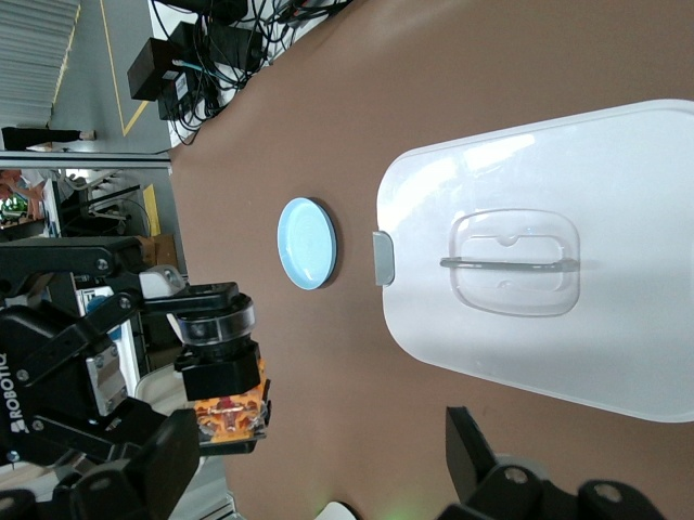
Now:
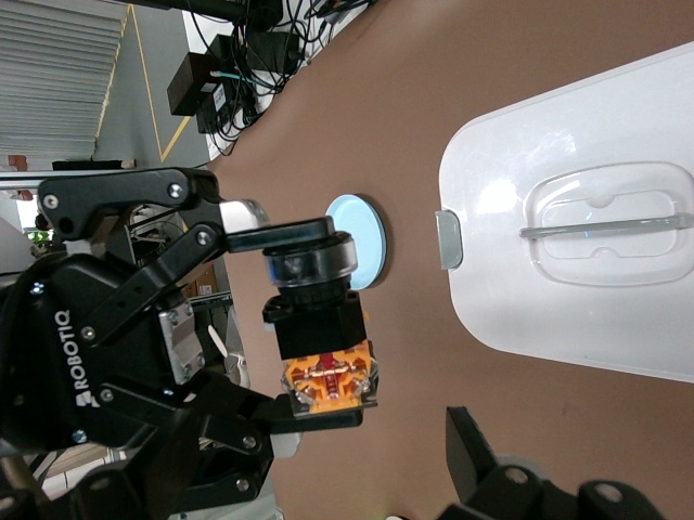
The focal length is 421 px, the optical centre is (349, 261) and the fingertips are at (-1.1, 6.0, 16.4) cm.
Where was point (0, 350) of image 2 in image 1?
out of view
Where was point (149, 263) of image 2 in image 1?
[77, 320]
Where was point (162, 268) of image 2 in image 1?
[88, 325]
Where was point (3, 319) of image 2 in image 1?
out of view
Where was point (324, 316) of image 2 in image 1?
[222, 369]
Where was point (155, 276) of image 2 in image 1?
[83, 332]
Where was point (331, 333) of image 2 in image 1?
[228, 381]
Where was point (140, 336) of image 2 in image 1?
[69, 377]
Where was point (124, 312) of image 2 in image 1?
[54, 360]
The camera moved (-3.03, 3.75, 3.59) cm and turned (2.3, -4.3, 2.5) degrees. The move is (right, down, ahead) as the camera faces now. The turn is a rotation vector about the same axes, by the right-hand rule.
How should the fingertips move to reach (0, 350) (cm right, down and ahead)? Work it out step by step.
Match in image 1: out of view, so can't triangulate
Depth by eye ~ 15.8 cm
Right of the camera ~ -13.3 cm
Down from the camera ~ 3.4 cm
Offset = (right, down, depth) - fingertips = (-13.3, 3.4, 15.8) - (-1.1, 6.0, 16.4) = (-12.2, -2.6, -0.6) cm
Is that point where the fingertips would close? no
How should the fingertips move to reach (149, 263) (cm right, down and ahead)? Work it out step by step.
Match in image 1: (77, 320)
Lens distortion: small
Without the rotation = (77, 320) rotated by (-2.3, 4.3, -2.5) degrees = (121, 345)
Disparity in y = 345 - 263 = 82 px
Pixels from centre = 345 - 261 = 84 px
Depth = (focal length * move down - pixels from centre * move ahead) / disparity = (421 * 3.75 - 84 * 3.59) / 82 = (1578.75 - 301.56) / 82 = 1277.19 / 82 = 15.6 cm
Right of the camera = (x - centre x) * depth / focal length = (149 - 349) * 15.6 / 421 = -7.4 cm
Down from the camera = (y - centre y) * depth / focal length = (263 - 261) * 15.6 / 421 = 0.1 cm
Offset = (right, down, depth) - fingertips = (-7.4, 0.1, 15.6) - (-1.1, 6.0, 16.4) = (-6.3, -5.9, -0.8) cm
Is that point where the fingertips would close? no
